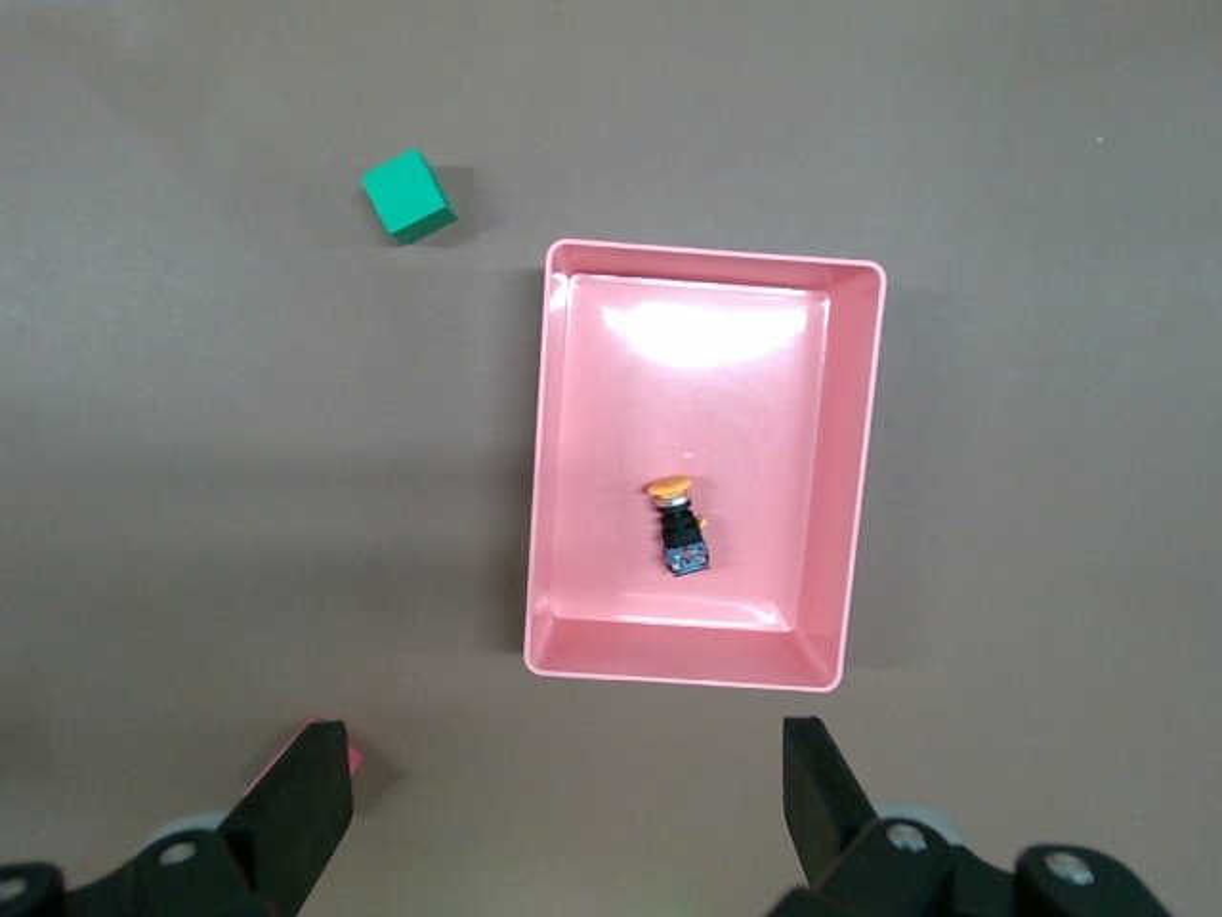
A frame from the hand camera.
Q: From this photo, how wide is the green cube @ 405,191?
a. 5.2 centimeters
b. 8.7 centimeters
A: a
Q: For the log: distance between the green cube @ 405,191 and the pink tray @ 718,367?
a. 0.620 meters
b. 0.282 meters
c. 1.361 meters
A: b
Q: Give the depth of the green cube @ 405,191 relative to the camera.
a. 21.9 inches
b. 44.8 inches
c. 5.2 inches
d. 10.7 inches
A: a
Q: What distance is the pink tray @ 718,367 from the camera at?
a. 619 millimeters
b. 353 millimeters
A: a
